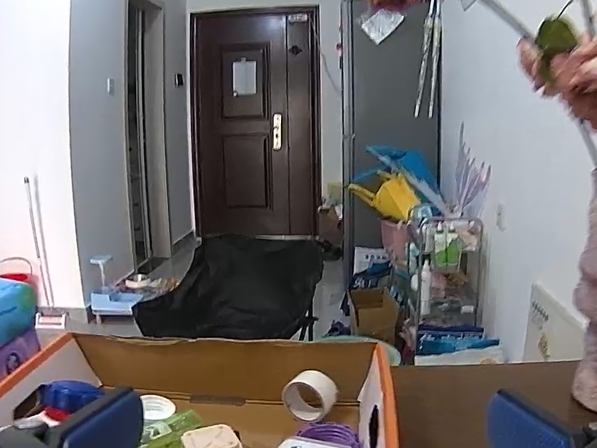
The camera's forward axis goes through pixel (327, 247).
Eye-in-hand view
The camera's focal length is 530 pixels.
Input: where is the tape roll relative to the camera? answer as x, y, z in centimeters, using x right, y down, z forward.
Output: [-0.8, 12.1, 49.7]
